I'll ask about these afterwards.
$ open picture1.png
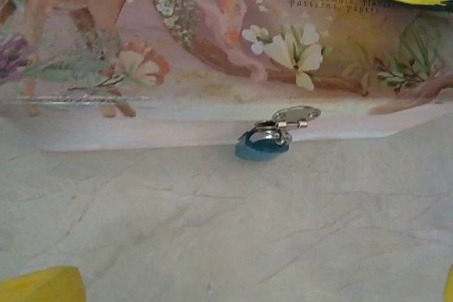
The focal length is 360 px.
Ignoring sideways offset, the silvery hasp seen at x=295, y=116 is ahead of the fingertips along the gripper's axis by 83mm.
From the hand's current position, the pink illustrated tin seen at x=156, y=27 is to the left.
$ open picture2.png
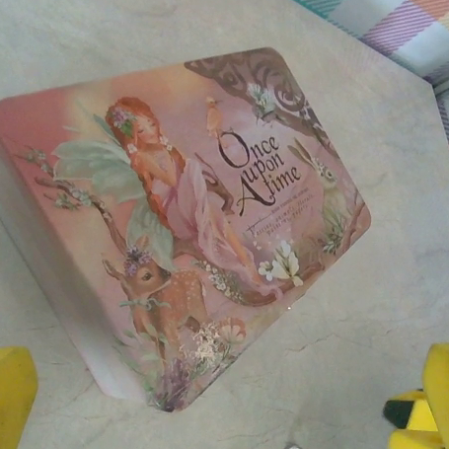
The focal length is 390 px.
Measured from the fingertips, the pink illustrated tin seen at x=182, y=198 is 146mm away.
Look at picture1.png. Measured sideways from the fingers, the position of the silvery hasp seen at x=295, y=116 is 15mm right.
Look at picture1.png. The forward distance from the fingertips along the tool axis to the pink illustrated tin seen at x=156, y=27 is 73mm.
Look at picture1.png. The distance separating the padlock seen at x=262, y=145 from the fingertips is 101mm.
